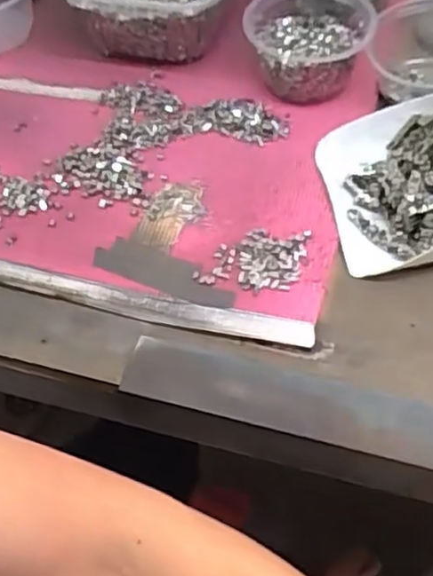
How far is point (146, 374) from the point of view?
1.614 ft

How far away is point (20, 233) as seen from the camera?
0.576 m

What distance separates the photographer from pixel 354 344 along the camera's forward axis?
508mm

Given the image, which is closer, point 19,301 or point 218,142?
point 19,301

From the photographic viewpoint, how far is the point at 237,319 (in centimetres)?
50.9

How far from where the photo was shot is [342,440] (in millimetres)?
453

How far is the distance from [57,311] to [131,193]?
0.418 feet

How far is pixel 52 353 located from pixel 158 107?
0.886 feet

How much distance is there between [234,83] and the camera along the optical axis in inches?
26.27

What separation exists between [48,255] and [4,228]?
0.054 meters

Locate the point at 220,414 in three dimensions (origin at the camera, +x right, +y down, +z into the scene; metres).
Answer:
(0.002, 0.090, 0.470)

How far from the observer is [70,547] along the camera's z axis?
12.07 inches

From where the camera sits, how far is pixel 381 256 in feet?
1.797

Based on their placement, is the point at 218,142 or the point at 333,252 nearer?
the point at 333,252

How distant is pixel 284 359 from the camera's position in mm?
502

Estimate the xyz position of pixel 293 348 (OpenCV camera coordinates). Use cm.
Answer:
(5.7, 4.6, 50.2)

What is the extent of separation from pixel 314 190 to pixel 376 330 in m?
0.144

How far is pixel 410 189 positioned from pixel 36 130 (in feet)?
1.105

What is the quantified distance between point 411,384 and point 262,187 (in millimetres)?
215

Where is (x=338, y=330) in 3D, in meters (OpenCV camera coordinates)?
(0.092, 0.034, 0.515)

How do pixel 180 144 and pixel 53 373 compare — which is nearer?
pixel 53 373
